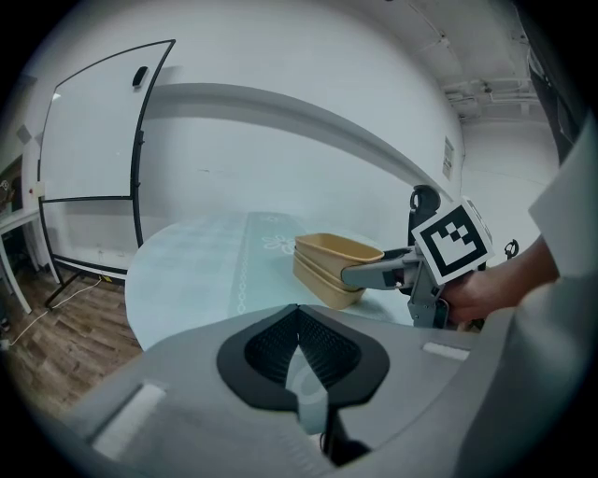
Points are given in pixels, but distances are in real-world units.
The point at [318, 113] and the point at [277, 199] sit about 658 millimetres from each other.
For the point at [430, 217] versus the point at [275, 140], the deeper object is the point at [275, 140].
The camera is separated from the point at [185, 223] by 494 millimetres.
